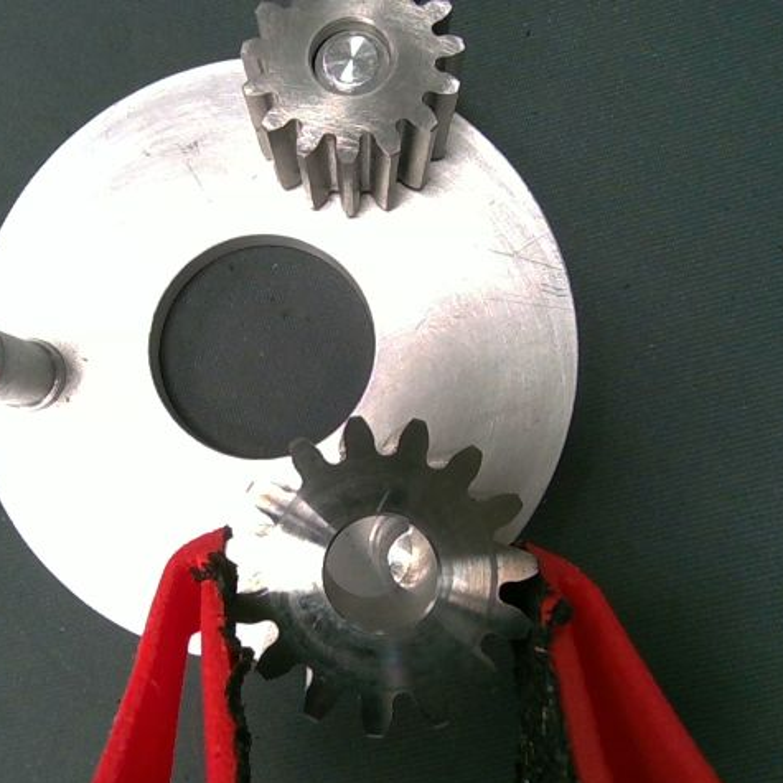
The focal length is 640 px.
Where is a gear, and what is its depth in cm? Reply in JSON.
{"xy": [353, 83], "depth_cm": 11.8}
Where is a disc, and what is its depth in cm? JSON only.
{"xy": [162, 188], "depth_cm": 14.4}
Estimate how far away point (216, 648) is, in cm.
7.6
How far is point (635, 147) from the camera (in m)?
0.15
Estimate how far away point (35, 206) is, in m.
0.14
